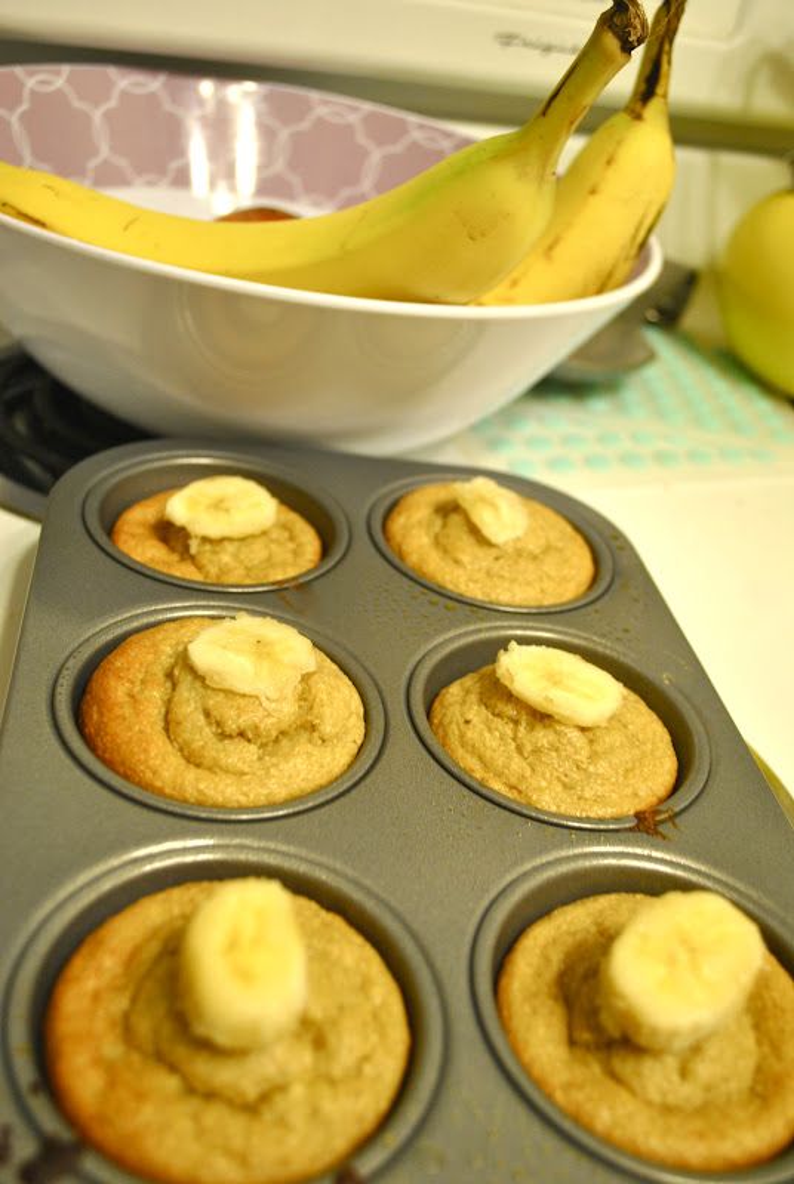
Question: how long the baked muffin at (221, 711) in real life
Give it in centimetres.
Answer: around 6.1 centimeters

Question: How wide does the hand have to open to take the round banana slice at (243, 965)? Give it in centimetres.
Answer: around 3.0 centimeters

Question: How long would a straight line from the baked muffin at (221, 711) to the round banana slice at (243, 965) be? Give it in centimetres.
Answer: around 7.8 centimeters

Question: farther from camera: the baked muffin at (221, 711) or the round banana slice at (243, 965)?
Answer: the baked muffin

